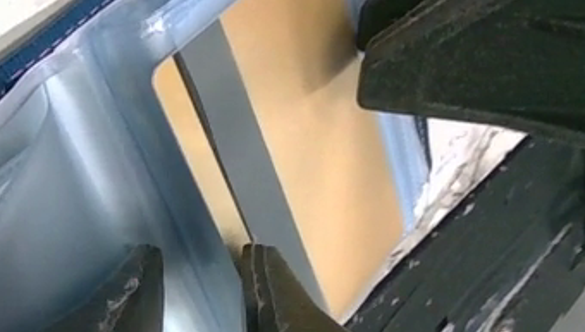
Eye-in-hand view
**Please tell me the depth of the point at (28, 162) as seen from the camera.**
About 12.1 cm.

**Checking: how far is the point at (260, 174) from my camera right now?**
About 16.0 cm.

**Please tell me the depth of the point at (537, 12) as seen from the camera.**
About 13.6 cm.

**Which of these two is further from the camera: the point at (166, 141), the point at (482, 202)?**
The point at (482, 202).

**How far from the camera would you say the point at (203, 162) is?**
About 15.0 cm.

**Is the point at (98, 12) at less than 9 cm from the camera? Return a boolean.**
False

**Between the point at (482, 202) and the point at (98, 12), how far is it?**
About 18.8 cm.

